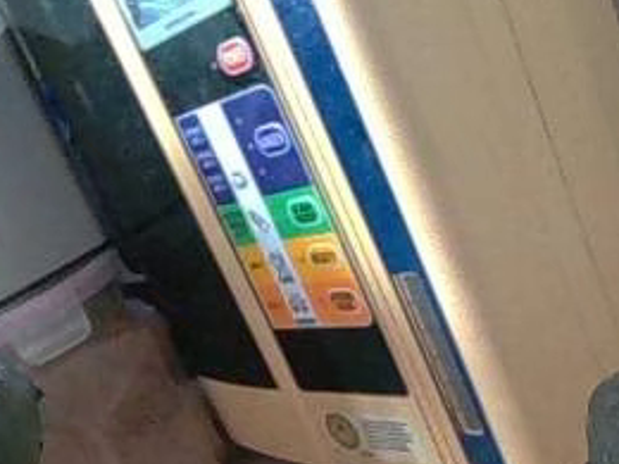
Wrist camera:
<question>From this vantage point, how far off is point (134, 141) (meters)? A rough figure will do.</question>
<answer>Maybe 0.43 meters.</answer>
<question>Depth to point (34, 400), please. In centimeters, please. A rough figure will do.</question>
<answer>It's 10 centimeters away.</answer>
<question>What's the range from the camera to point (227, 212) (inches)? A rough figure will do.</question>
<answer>Looks like 16 inches.</answer>
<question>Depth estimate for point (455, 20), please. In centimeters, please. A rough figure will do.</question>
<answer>Point (455, 20) sits about 33 centimeters away.</answer>
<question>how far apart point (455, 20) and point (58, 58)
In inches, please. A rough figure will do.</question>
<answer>About 8 inches.</answer>
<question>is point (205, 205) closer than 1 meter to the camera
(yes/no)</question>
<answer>Yes.</answer>
